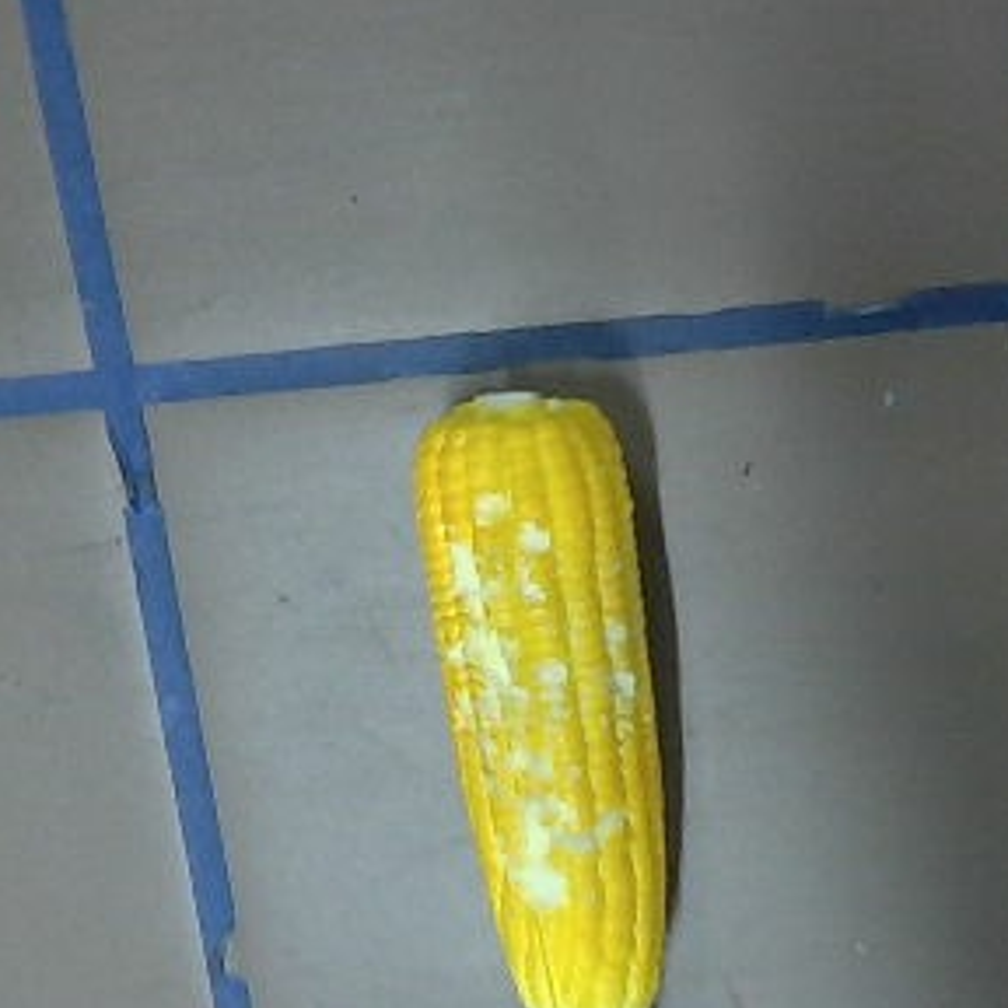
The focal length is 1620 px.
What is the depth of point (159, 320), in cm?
39.4
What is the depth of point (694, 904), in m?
0.432
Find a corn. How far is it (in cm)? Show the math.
Pixel: (523, 477)
Opposite edges: (460, 763), (654, 738)
Span in pixels = sqrt((654 - 460)^2 + (763 - 738)^2) = 196 px
True span: about 4.5 cm
Depth = focal length * true span / span in pixels = 1620 * 4.5 / 196 = 37.2 cm
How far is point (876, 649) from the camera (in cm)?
41.6
